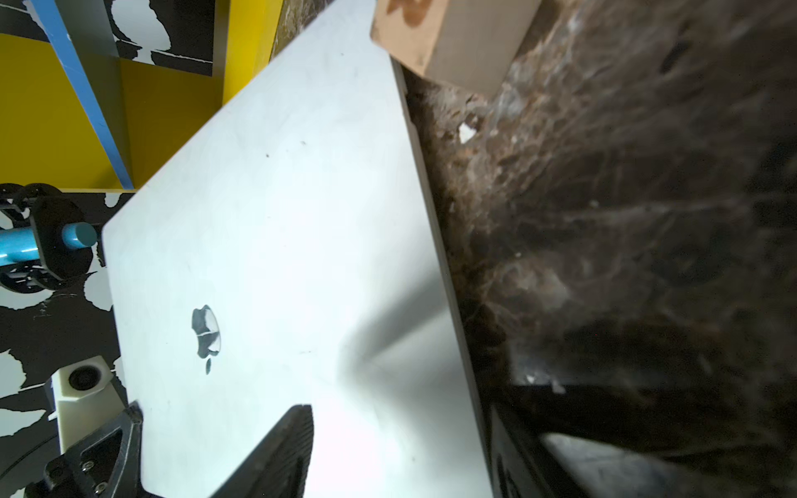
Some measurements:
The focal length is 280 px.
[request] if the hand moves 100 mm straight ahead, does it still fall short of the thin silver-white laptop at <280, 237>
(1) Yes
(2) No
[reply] 2
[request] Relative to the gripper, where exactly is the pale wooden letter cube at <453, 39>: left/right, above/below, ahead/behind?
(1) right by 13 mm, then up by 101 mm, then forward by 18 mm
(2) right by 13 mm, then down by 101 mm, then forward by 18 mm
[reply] 1
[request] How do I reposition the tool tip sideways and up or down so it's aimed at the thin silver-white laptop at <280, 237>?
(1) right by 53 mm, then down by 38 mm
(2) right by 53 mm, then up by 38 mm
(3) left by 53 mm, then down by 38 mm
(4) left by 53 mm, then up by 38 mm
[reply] 4
